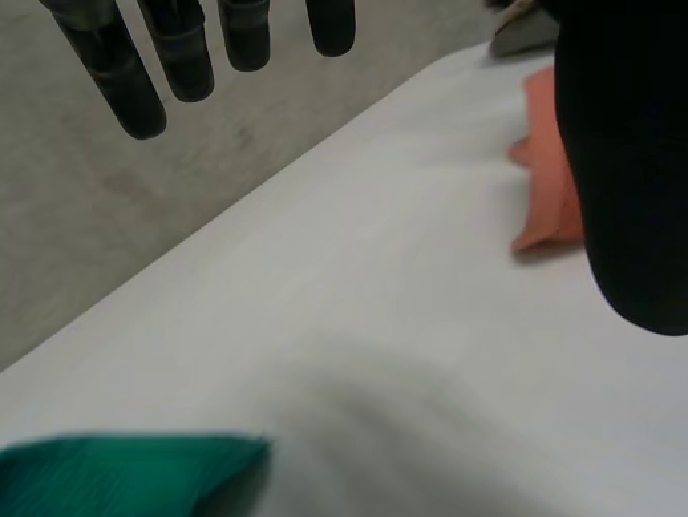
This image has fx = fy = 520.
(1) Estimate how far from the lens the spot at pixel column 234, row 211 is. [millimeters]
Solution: 707
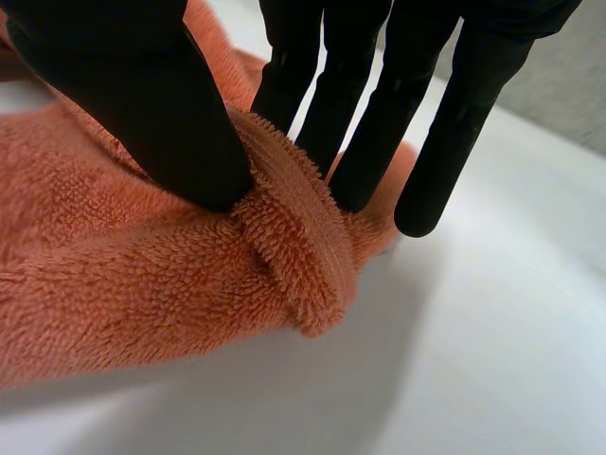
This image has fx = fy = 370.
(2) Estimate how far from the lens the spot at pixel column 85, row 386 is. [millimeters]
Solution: 111
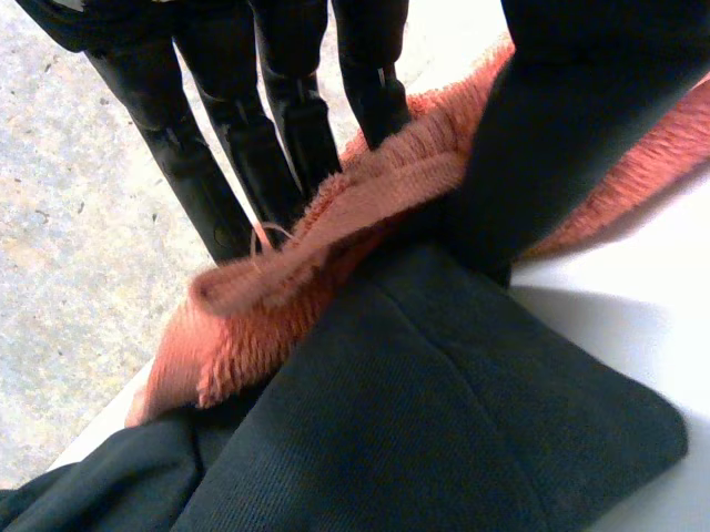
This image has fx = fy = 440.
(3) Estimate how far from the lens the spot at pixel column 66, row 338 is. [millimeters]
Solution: 414
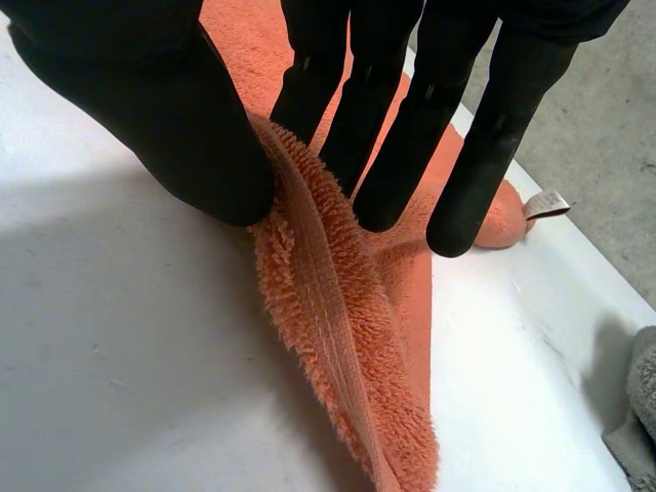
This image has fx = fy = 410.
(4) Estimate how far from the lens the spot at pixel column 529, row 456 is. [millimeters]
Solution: 164
